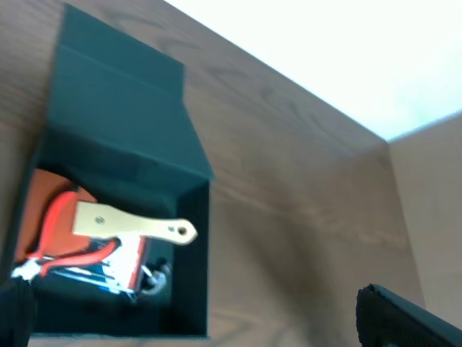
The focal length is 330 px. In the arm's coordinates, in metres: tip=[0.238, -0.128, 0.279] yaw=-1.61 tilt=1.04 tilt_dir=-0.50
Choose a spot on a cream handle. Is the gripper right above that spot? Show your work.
Cream handle: at (103, 222)
Spot straight below the gripper: (9, 321)
Error right in the image ≈ 0.057 m
Error up in the image ≈ 0.093 m
Image right, in the arm's axes = (cos(yaw), sin(yaw)) = (cos(-1.61), sin(-1.61)) = (-0.039, -0.999)
Image up, in the arm's axes = (-sin(yaw), cos(yaw)) = (0.999, -0.039)
Move = error right * image right + error up * image up = 0.057 * (-0.039, -0.999) + 0.093 * (0.999, -0.039) = (0.091, -0.061) m
New position = tip + move = (0.238, -0.128) + (0.091, -0.061) = (0.329, -0.189) m
Distance to move = sqrt(0.091^2 + (-0.061)^2) = 0.110 m
Lined up (within 0.02 m)? 0.110 >= 0.02, so no
